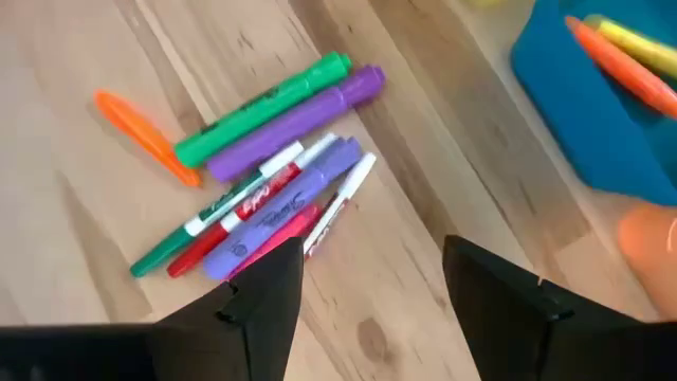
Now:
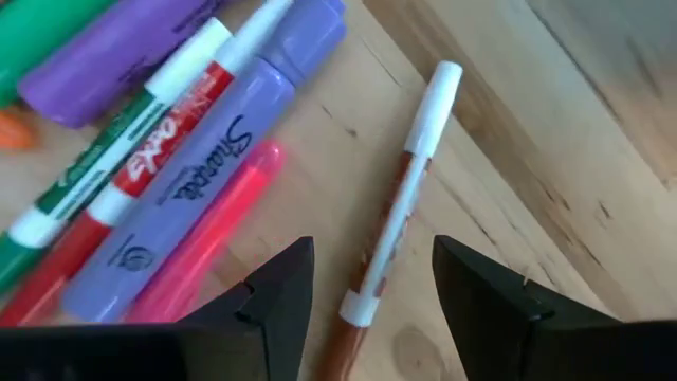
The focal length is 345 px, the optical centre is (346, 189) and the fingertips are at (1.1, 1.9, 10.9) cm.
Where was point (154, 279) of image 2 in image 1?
[244, 263]
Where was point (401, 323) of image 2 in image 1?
[365, 315]
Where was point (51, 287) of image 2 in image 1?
[195, 257]
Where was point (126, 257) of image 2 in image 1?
[235, 249]
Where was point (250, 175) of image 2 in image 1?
[300, 219]
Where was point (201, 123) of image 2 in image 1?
[281, 191]
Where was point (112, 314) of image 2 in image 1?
[221, 276]
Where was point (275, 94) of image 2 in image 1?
[319, 184]
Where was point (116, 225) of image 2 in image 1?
[232, 233]
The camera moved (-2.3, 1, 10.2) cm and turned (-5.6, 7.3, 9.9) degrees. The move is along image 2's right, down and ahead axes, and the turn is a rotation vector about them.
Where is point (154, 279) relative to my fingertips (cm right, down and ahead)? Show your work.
Match in image 1: (244, 263)
Lens distortion: small
Without the rotation = (244, 263) rotated by (5.6, -7.3, -9.9) degrees = (209, 252)
Parallax in x = 209 - 154 = 55 px
Pixels from centre = 209 - 346 = -137 px
Depth = (focal length * move right - pixels from centre * move ahead) / parallax = (345 * (-2.3) - (-137) * 10.2) / 55 = (-793.5 - (-1397.4)) / 55 = 603.9 / 55 = 11.0 cm
Right of the camera = (x - centre x) * depth / focal length = (154 - 346) * 11.0 / 345 = -6.1 cm
Down from the camera = (y - centre y) * depth / focal length = (279 - 189) * 11.0 / 345 = 2.9 cm
Offset = (right, down, depth) - fingertips = (-6.1, 2.9, 11.0) - (1.1, 1.9, 10.9) = (-7.2, 1.0, 0.1) cm
Between the fingers? no
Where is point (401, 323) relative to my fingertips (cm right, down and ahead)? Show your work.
Match in image 1: (365, 315)
Lens distortion: small
Without the rotation = (365, 315) rotated by (5.6, -7.3, -9.9) degrees = (339, 277)
Parallax in x = 339 - 401 = -62 px
Pixels from centre = 339 - 346 = -7 px
Depth = (focal length * move right - pixels from centre * move ahead) / parallax = (345 * (-2.3) - (-7) * 10.2) / (-62) = (-793.5 - (-71.4)) / (-62) = -722.1 / (-62) = 11.6 cm
Right of the camera = (x - centre x) * depth / focal length = (401 - 346) * 11.6 / 345 = 1.8 cm
Down from the camera = (y - centre y) * depth / focal length = (323 - 189) * 11.6 / 345 = 4.5 cm
Offset = (right, down, depth) - fingertips = (1.8, 4.5, 11.6) - (1.1, 1.9, 10.9) = (0.7, 2.6, 0.7) cm
Between the fingers? no
